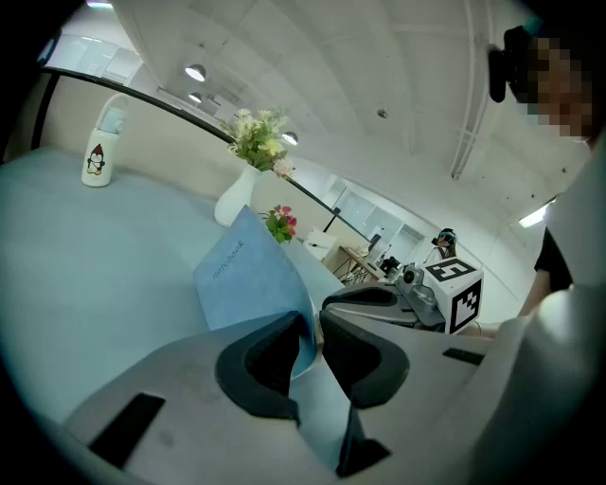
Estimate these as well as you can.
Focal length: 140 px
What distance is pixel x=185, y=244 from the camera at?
0.24 metres.
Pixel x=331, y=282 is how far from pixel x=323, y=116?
4.87 metres.
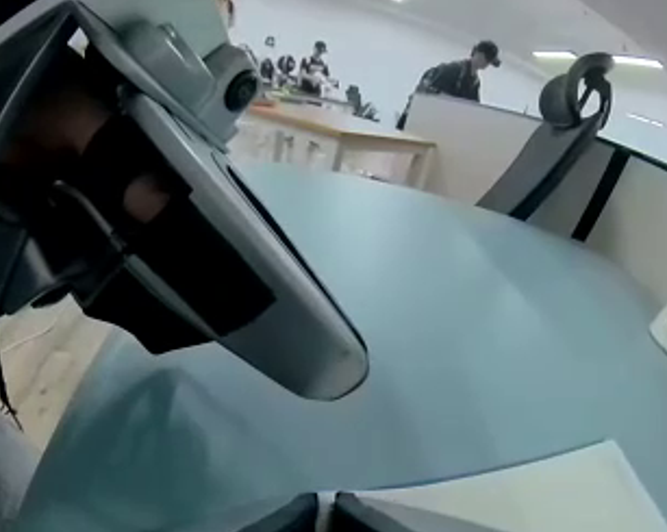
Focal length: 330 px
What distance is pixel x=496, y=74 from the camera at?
4.34 metres.
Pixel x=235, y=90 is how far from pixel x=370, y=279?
0.17 metres.
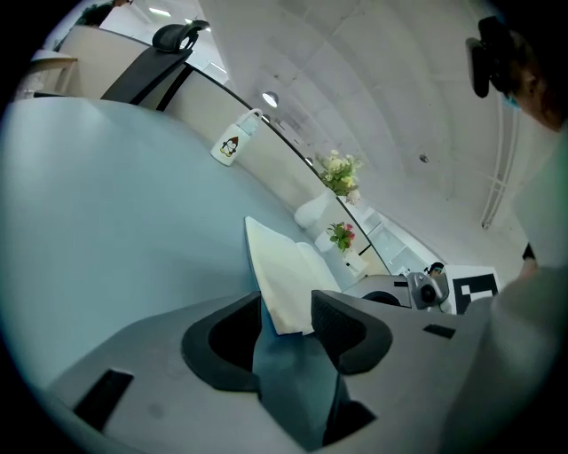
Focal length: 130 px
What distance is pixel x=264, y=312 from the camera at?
0.13 metres.
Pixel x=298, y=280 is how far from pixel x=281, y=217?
0.27 metres.
